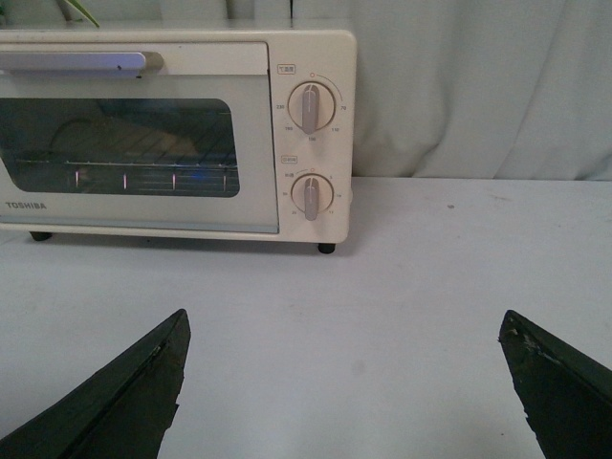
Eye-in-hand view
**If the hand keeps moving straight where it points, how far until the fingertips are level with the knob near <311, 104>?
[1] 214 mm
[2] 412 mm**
1

